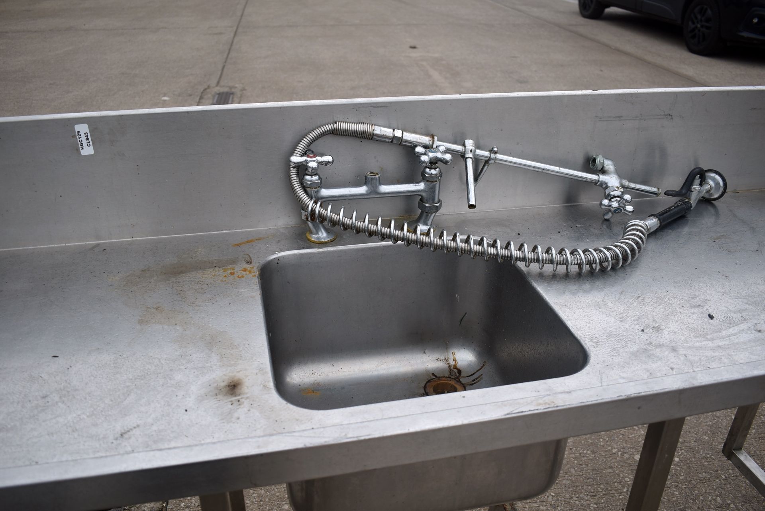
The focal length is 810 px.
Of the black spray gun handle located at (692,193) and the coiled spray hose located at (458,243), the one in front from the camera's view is the coiled spray hose.
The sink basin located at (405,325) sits 1.32 meters from the camera.
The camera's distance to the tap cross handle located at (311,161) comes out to 1.17 meters.
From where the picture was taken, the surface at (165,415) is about 0.93 meters away.
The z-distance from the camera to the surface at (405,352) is 1.32 meters.
